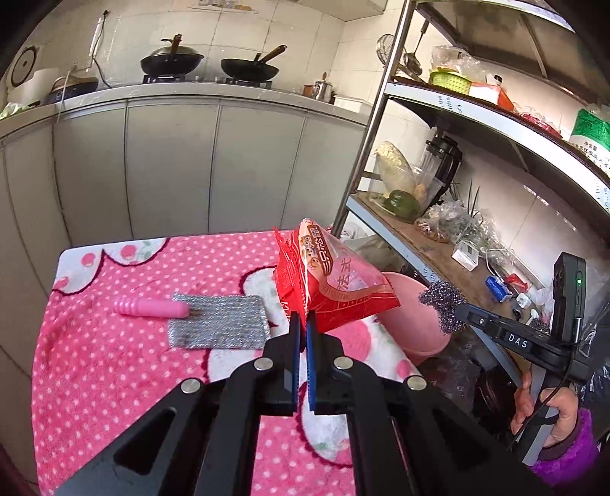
- Point (362, 321) or point (306, 299), which one's closer? Use a full sentence.
- In this photo, of point (306, 299) and point (362, 321), the one closer to the camera is point (306, 299).
- How far is the pink spotted cloth at (114, 366) from me, looking through this camera? Use a full sentence.
- From where the picture was taken, the pink spotted cloth at (114, 366) is about 18.3 cm away.
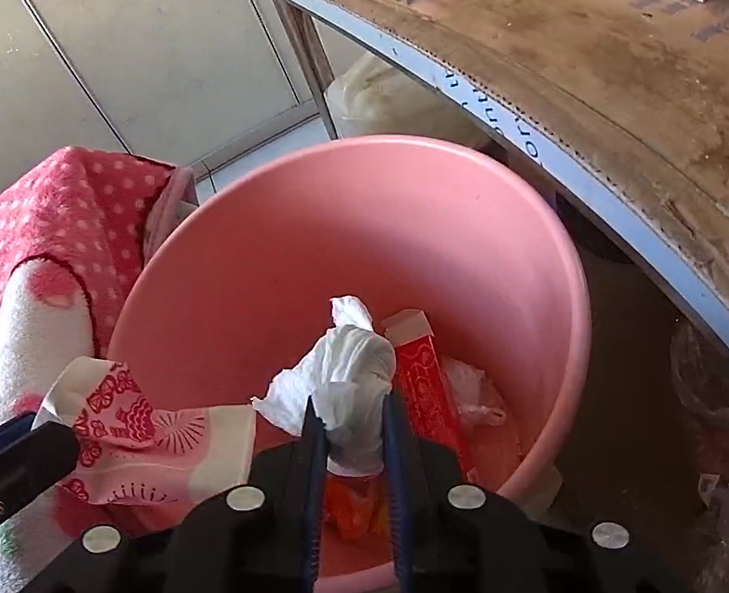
- The crumpled white tissue at (351, 386) or point (56, 323), which one's closer? Use a full sentence.
- In this photo, of point (56, 323) and the crumpled white tissue at (351, 386), the one closer to the camera is the crumpled white tissue at (351, 386).
- How far is point (186, 31) from me, looking through this camera? Use a full sentence.
- From where the picture was taken, point (186, 31) is about 80.4 cm away.
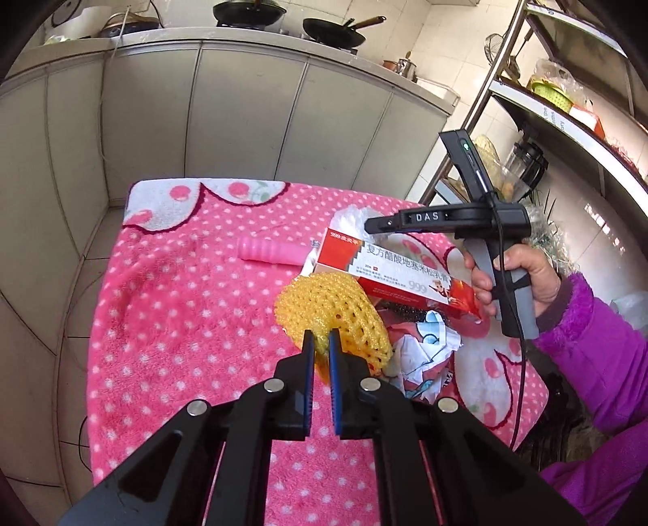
- The pink tube at (269, 252) or the red-and-white carton at (389, 271), which one's closer? Use a full sentence.
- In this photo, of the red-and-white carton at (389, 271) and the pink tube at (269, 252), the one closer to the camera is the red-and-white carton.
- How far is point (384, 187) from me, looking through this camera? Use a full sentence.
- From where the picture was taken, point (384, 187) is about 126.3 cm away.
